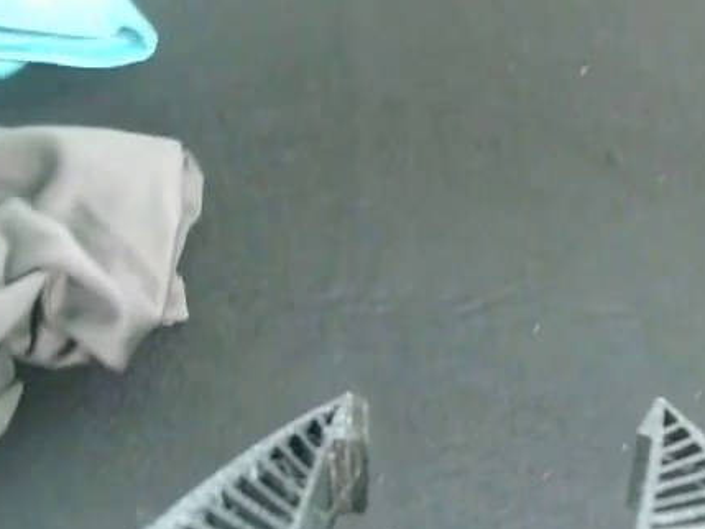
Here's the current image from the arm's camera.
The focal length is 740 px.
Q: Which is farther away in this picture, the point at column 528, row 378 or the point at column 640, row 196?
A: The point at column 640, row 196
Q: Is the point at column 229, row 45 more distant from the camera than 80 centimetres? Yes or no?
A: No
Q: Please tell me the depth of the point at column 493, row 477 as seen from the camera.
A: Around 29.0 centimetres
